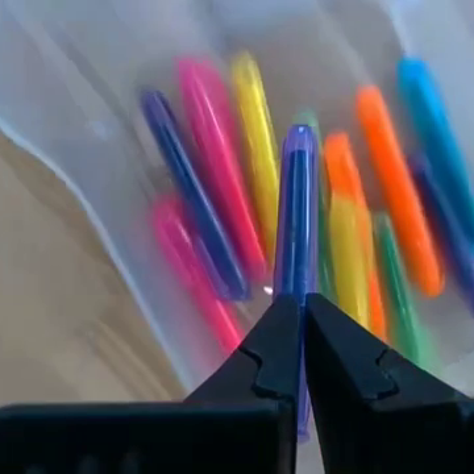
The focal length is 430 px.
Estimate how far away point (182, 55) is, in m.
0.163
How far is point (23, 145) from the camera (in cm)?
16.4
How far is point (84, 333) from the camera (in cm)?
17.9
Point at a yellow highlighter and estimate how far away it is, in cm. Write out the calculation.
Location: (348, 249)
Edges: (333, 263), (365, 260)
Size in the image = sqrt((365 - 333)^2 + (263 - 260)^2) = 32 px
Real size ≈ 1.2 cm
Distance = focal length * real size / size in the image = 430 * 1.2 / 32 = 16.1 cm
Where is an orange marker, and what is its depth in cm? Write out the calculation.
Location: (374, 116)
Edges: (363, 87), (434, 295)
Size in the image = sqrt((434 - 363)^2 + (295 - 87)^2) = 220 px
Real size ≈ 8.8 cm
Distance = focal length * real size / size in the image = 430 * 8.8 / 220 = 17.2 cm
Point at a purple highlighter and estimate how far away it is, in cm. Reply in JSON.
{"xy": [468, 269], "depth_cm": 17.8}
